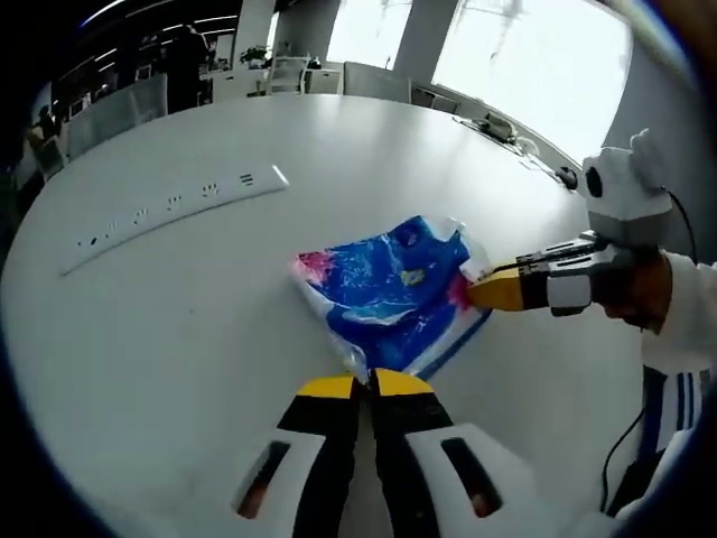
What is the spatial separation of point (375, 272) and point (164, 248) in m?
0.175

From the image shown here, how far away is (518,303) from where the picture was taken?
135 millimetres

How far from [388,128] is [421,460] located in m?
0.549

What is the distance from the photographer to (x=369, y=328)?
12.7 cm

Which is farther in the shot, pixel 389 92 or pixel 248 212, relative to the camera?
pixel 389 92

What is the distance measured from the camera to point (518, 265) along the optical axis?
0.157 m

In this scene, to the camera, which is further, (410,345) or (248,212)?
(248,212)

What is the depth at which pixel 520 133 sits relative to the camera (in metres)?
1.447

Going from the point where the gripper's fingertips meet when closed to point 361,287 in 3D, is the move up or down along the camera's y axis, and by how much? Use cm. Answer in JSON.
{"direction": "up", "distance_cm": 3.7}

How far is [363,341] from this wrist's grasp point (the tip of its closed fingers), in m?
0.010

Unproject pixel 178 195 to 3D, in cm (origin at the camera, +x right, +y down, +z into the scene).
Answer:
(-19.7, -7.5, 18.3)

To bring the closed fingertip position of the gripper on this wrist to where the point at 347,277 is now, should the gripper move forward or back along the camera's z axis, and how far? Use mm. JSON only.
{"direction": "forward", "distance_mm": 33}

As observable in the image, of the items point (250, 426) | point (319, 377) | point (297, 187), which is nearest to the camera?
point (250, 426)

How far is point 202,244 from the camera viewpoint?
0.154 m

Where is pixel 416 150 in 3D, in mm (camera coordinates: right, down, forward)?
(92, -212, 390)

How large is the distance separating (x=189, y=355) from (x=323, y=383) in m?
0.084

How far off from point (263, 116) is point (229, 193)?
319 mm

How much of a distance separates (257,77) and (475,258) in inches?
122.68

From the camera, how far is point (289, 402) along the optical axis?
10.3 centimetres

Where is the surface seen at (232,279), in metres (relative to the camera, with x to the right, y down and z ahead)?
(-0.090, 0.009, 0.142)

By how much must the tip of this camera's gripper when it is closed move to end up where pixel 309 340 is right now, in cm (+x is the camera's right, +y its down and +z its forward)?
(-3.0, -0.8, 0.6)

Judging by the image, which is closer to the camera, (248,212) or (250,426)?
(250,426)

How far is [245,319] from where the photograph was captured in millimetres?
127

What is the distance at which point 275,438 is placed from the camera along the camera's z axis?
5.4 centimetres

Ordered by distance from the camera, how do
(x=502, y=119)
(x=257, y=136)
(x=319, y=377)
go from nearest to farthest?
(x=319, y=377), (x=257, y=136), (x=502, y=119)

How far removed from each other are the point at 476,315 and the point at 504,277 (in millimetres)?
39

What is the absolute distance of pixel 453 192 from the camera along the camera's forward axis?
306 millimetres
